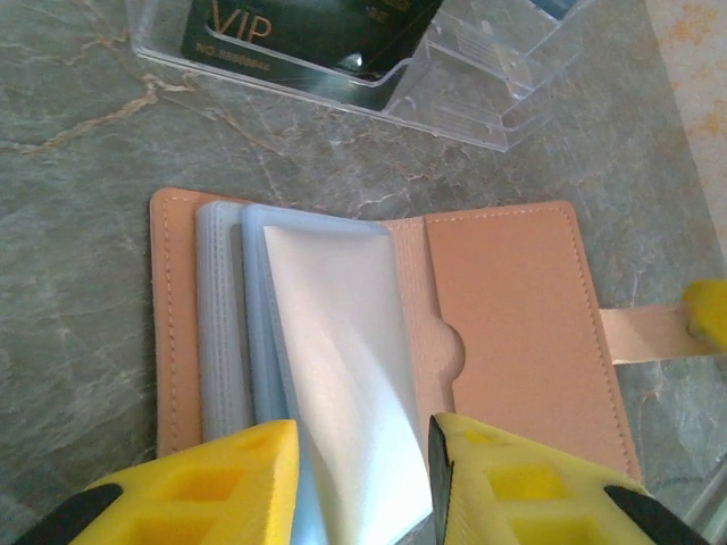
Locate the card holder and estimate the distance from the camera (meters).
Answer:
(511, 308), 0.162 meters

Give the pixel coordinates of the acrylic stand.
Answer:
(477, 102)

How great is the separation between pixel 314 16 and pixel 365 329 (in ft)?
0.341

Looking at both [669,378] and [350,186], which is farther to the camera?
[669,378]

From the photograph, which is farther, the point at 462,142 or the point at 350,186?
the point at 462,142

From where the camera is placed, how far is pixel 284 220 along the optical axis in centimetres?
14.0

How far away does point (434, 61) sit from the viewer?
20.1cm

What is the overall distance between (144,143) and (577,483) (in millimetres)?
130

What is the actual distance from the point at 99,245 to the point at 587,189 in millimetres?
318

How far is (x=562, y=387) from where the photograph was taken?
0.154 m

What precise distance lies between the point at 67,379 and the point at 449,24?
7.06 inches

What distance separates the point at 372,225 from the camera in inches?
6.72

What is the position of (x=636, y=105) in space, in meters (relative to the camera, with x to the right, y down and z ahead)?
(0.286, -0.173, 0.453)

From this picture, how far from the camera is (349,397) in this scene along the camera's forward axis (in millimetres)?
133

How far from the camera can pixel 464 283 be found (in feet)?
0.545

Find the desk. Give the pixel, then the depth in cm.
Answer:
(80, 183), 11.3 cm

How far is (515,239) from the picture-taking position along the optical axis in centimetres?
16.9

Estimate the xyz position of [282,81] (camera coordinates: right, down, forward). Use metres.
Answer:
(-0.027, -0.068, 0.158)

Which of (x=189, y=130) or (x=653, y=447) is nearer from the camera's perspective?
(x=189, y=130)

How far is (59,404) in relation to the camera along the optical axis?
100 millimetres
